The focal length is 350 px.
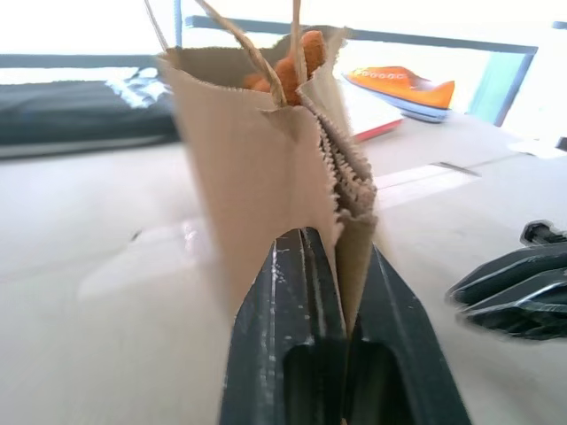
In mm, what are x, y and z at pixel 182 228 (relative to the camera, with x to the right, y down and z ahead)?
(-89, 13, 313)

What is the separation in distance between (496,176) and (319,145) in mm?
492

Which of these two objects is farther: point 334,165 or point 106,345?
point 106,345

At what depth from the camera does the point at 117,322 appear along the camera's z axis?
8.73 inches

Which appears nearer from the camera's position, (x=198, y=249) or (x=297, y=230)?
(x=297, y=230)

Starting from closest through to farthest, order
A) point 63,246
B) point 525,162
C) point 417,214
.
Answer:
point 63,246 → point 417,214 → point 525,162

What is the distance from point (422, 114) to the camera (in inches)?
25.90

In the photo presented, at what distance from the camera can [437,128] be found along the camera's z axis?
63.4 centimetres

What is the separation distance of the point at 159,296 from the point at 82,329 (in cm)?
5.0

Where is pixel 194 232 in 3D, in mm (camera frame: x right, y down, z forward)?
(-78, 16, 311)

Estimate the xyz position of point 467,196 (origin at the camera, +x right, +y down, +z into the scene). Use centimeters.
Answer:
(22.0, -2.1, 42.1)

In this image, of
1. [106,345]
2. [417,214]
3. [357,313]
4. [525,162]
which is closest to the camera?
[357,313]

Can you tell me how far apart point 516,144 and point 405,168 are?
0.28 metres

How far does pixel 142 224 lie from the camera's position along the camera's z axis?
1.026 ft

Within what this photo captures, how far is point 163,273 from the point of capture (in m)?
0.26

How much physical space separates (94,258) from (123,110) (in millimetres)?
252

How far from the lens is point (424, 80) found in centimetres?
68.6

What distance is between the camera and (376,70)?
736mm

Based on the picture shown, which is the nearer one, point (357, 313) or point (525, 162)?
point (357, 313)

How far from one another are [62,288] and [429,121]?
0.64 m

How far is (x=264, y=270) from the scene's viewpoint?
0.226 feet

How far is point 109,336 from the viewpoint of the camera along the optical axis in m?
0.21

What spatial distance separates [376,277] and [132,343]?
191 millimetres
